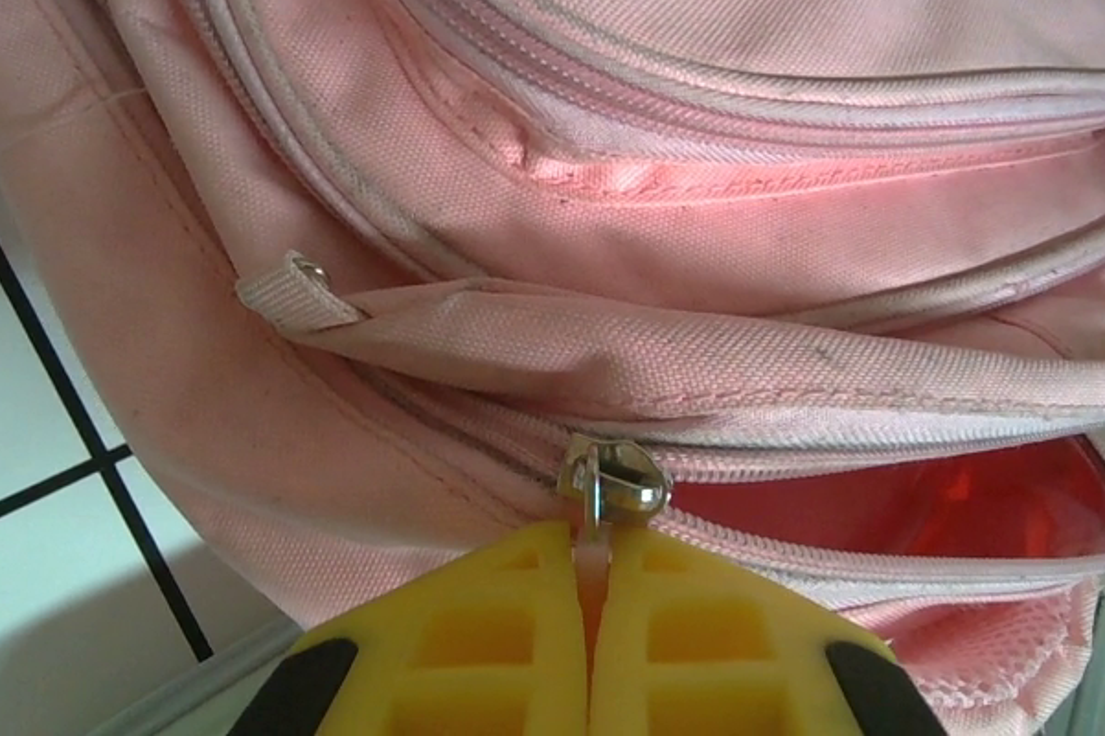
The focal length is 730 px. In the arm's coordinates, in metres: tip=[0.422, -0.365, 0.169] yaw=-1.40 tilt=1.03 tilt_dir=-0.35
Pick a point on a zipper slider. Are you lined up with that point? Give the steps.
Zipper slider: pixel (618, 483)
Where the gripper would land, going straight down: (230, 577)
Error right in the picture ≈ -0.002 m
Error up in the picture ≈ 0.008 m
Picture right, in the arm's axes = (cos(yaw), sin(yaw)) = (cos(-1.40), sin(-1.40)) = (0.170, -0.985)
Picture up, in the arm's axes = (-sin(yaw), cos(yaw)) = (0.985, 0.170)
Move = error right * picture right + error up * picture up = -0.002 * (0.170, -0.985) + 0.008 * (0.985, 0.170) = (0.008, 0.003) m
Goal = tip + move = (0.422, -0.365) + (0.008, 0.003) = (0.430, -0.362) m
Length of the move = sqrt(0.008^2 + 0.003^2) = 0.009 m
Lined up (within 0.02 m)? 0.009 < 0.02, so yes
